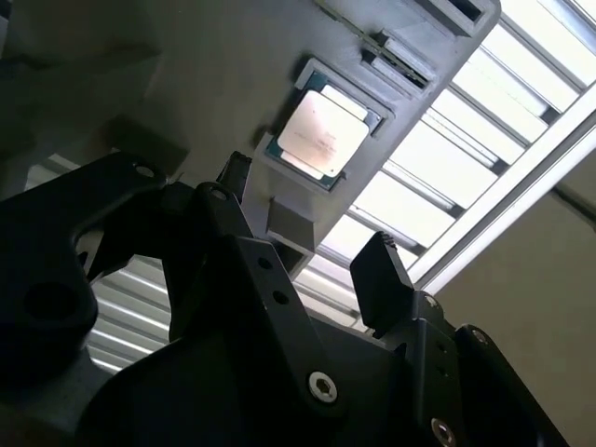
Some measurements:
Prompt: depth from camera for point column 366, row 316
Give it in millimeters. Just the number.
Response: 136

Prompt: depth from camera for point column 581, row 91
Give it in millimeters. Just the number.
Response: 217

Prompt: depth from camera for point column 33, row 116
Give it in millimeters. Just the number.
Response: 102

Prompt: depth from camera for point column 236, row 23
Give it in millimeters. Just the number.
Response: 193

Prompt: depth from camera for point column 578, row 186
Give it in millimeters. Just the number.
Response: 459

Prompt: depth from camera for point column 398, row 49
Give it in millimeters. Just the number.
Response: 177

